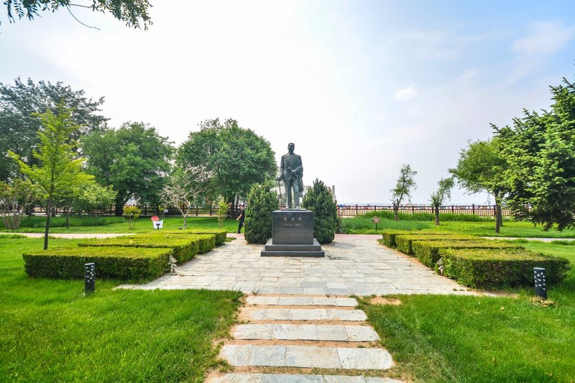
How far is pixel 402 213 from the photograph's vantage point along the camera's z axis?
2406cm

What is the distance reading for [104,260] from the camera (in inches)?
217

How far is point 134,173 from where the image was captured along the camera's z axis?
82.2 ft

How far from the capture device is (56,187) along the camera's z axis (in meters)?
7.85

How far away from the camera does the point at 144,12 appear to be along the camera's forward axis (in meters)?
6.29

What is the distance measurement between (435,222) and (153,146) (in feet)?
93.0

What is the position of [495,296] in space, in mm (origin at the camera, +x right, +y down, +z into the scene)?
(3723, 1878, 4680)

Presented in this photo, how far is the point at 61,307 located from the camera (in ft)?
12.9

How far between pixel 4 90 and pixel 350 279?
37.9m

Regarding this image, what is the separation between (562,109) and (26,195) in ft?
87.7

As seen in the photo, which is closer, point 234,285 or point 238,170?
point 234,285

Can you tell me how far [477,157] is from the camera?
1648 centimetres

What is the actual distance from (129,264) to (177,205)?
16125 mm

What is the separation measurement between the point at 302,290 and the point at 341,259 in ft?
11.2

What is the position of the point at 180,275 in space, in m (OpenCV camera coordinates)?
(-2.46, 1.94, 6.03)

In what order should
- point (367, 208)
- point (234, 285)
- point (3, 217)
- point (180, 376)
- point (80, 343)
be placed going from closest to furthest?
point (180, 376) < point (80, 343) < point (234, 285) < point (3, 217) < point (367, 208)

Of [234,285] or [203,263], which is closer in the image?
[234,285]

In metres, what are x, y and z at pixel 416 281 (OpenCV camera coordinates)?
(2.83, 1.97, 5.74)

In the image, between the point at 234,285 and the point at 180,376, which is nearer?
the point at 180,376

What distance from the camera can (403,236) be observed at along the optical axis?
9.10 metres

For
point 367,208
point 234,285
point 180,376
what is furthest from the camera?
point 367,208

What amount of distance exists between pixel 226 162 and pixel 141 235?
14.9 metres

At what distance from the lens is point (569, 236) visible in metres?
13.3
